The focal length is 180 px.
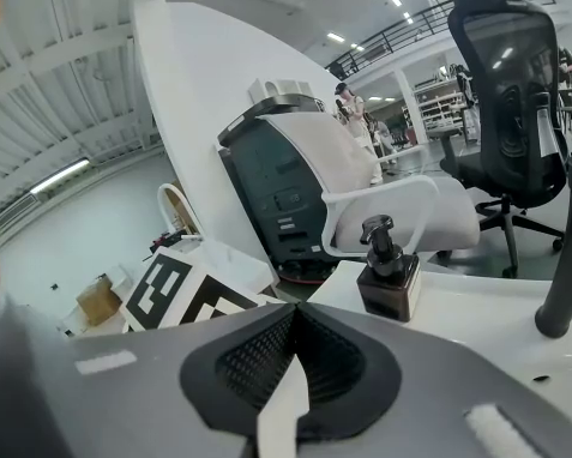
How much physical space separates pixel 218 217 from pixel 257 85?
192.3cm

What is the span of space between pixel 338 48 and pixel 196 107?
5.675m

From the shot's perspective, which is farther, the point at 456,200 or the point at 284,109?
the point at 284,109

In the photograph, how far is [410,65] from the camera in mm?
2733

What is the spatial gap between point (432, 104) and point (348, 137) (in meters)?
4.678

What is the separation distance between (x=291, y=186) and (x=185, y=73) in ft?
3.205

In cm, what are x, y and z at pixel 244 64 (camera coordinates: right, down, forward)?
(-59.1, -217.7, 183.2)

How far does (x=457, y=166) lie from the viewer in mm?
548

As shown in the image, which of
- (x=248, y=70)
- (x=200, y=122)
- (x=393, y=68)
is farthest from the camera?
(x=393, y=68)

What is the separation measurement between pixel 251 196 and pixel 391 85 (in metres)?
5.539

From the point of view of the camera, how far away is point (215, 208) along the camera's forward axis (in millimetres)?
981

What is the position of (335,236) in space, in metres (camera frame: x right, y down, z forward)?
(0.166, 0.028, 0.598)

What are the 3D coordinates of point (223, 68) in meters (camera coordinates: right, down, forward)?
(-0.797, -1.944, 1.685)

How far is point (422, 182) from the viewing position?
29.1 cm

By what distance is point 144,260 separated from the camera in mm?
3437

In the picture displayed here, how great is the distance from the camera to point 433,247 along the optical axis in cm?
36.9

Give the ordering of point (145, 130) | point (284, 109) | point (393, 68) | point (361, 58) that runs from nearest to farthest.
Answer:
1. point (284, 109)
2. point (145, 130)
3. point (393, 68)
4. point (361, 58)

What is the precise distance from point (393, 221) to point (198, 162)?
97.5 cm

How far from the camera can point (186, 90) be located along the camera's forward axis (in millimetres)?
819

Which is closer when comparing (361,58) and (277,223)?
(277,223)

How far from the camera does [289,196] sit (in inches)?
34.57

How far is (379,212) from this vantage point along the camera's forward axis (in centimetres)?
54.0
